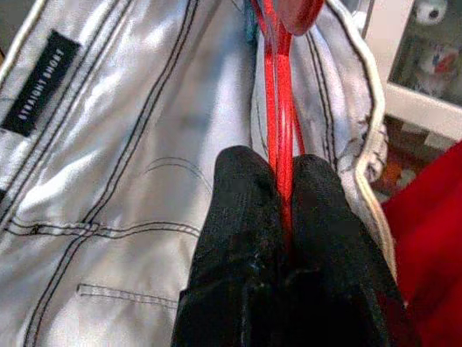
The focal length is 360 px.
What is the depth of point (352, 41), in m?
0.09
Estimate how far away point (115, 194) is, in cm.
18.6
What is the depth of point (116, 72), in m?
0.15
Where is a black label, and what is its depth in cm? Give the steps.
Position in the image: (43, 81)
Opposite edges: (15, 131), (66, 38)
Size in pixels = sqrt((66 - 15)^2 + (131 - 38)^2) = 106 px
Real size ≈ 4.3 cm
Distance = focal length * real size / size in pixels = 360 * 4.3 / 106 = 14.6 cm
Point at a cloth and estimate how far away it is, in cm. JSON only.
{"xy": [458, 220], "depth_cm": 24.5}
